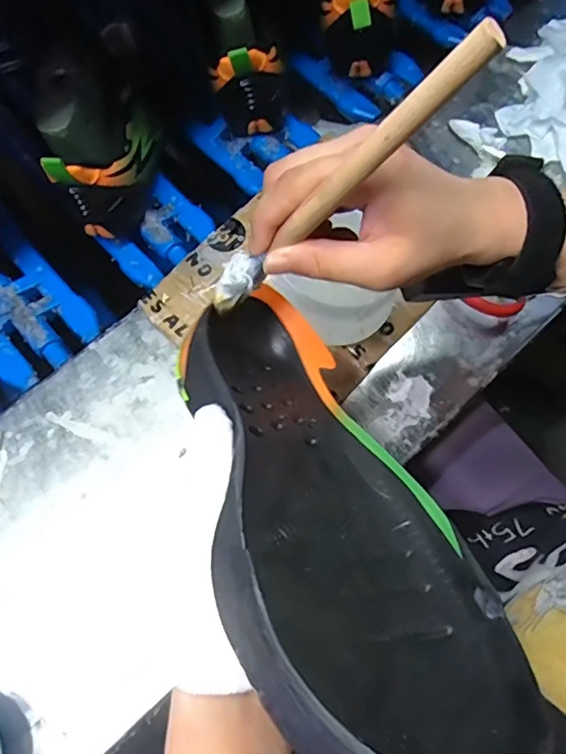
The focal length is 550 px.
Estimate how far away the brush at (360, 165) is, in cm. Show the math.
Edges: (213, 302), (499, 26)
Real size parallel to the image plane: about 16.7 cm
Size in the image = sqrt((499 - 213)^2 + (302 - 26)^2) = 397 px
Distance = focal length * real size / size in the image = 550 * 16.7 / 397 = 23.1 cm
